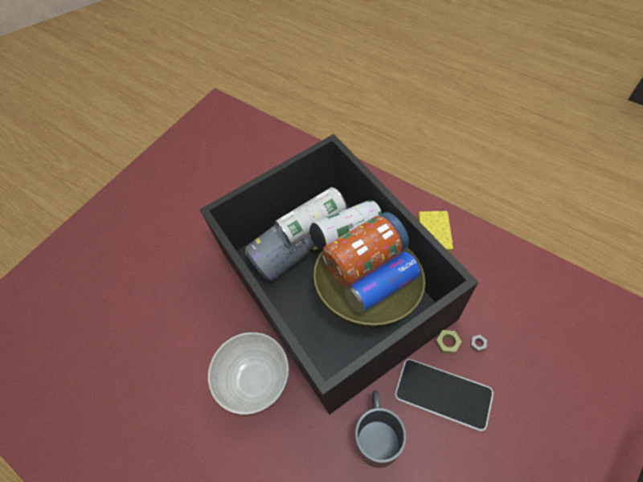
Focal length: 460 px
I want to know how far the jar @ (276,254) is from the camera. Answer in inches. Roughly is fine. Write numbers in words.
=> thirty-four inches
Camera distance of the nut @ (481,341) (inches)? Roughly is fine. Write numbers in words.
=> thirty-three inches
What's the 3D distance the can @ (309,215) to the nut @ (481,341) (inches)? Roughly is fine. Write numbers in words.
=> fifteen inches
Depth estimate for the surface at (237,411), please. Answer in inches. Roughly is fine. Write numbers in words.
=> thirty inches
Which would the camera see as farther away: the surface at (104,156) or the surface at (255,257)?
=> the surface at (104,156)
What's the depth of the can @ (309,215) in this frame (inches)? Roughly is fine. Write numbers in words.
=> thirty-three inches
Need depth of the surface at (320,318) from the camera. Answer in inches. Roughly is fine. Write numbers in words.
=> thirty-five inches
